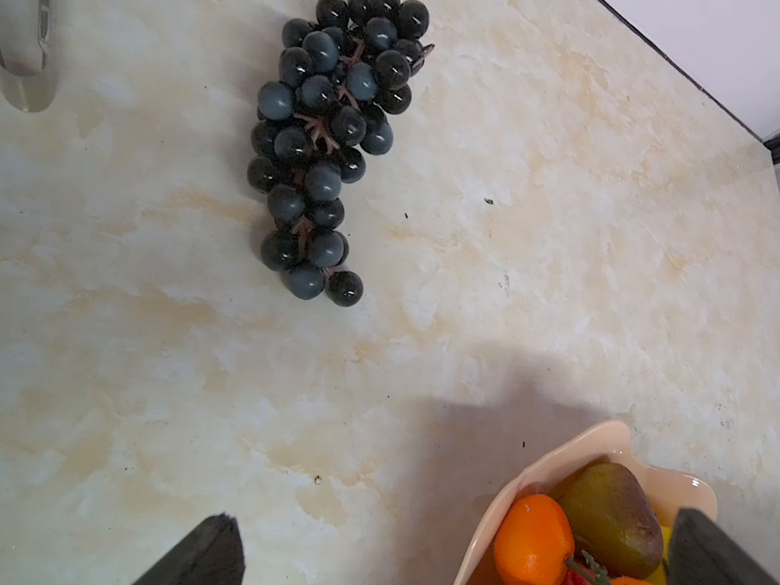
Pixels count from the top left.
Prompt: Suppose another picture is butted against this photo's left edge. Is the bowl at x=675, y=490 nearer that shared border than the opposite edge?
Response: no

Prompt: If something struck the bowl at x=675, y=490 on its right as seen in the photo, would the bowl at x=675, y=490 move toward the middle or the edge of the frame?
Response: the middle

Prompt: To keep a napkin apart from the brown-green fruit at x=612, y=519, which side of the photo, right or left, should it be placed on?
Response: left

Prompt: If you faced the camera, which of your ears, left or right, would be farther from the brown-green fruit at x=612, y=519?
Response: right

